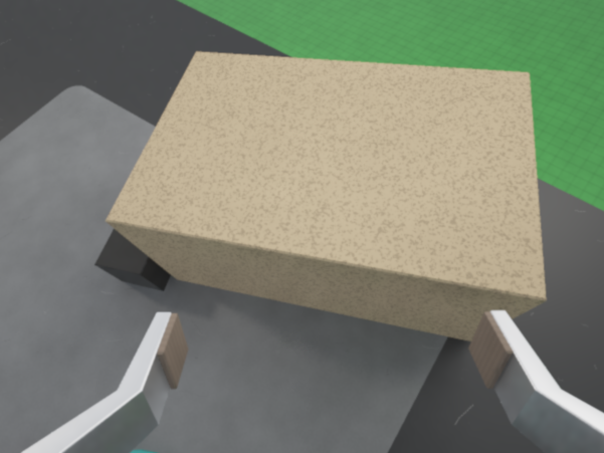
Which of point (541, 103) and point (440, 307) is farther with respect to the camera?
point (541, 103)

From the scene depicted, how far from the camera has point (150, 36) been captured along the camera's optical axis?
372 millimetres

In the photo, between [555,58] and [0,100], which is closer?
[0,100]

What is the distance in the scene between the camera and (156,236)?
16.7 cm

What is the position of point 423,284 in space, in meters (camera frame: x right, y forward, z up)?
(0.049, 0.143, -0.023)

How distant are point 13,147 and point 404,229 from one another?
1.161ft

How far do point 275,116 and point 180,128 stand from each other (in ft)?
0.169

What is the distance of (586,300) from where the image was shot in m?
0.209

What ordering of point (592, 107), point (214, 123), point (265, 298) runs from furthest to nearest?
point (592, 107) → point (265, 298) → point (214, 123)

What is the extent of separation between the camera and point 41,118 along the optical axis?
1.077 ft

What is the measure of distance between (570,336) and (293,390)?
0.158 metres

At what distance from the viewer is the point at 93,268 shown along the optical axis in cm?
24.9

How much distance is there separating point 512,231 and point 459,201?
23 millimetres

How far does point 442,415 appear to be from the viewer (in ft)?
0.619

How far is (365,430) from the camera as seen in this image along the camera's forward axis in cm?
18.8

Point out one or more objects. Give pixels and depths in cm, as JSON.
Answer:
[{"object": "block", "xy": [131, 263], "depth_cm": 21.1}, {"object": "box", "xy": [346, 189], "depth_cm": 15.9}]

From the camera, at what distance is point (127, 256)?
21.3cm

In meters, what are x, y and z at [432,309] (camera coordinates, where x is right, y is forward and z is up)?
(0.062, 0.169, -0.040)
